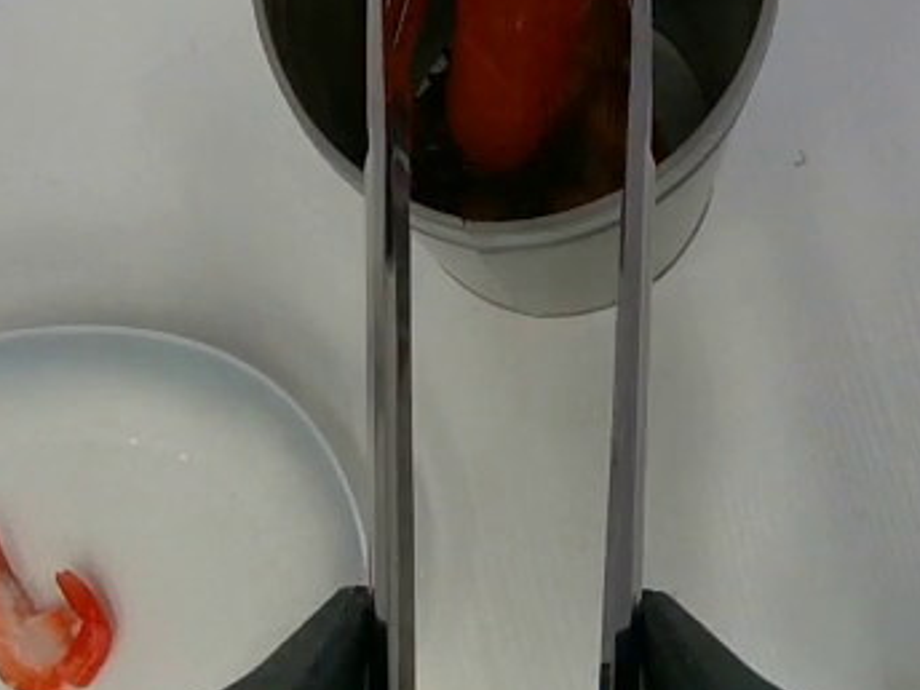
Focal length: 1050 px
Checking alignment with the white oval plate near <135, 458>: does the arm go left or right?
1. right
2. left
2
The orange shrimp near <44, 651> closer than 200 millimetres to the fingertips?
1. No
2. Yes
1
Estimate how much forward motion is left before the fingertips draw even with the white oval plate near <135, 458>.
1. 279 millimetres
2. 159 millimetres
3. 865 millimetres
4. 491 millimetres
2
